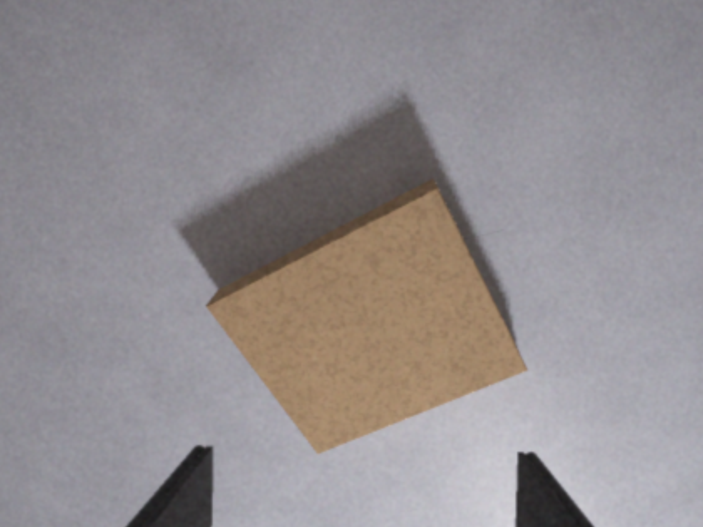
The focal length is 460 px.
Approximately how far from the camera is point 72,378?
1.094ft

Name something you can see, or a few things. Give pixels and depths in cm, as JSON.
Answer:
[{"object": "box", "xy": [370, 322], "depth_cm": 27.2}]

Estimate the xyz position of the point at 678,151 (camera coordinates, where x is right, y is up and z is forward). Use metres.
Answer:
(0.180, 0.062, 0.243)

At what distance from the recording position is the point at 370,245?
0.253 m

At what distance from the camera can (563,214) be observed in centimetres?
26.1

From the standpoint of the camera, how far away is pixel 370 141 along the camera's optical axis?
253mm

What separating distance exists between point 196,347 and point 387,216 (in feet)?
0.541

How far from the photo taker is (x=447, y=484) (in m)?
0.348

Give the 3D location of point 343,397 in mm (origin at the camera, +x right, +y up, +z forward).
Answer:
(-4, -86, 294)

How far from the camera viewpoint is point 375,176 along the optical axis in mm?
261

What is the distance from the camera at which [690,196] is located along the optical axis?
0.251 metres

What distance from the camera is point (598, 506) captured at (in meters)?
0.346

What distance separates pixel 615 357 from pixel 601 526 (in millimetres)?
159
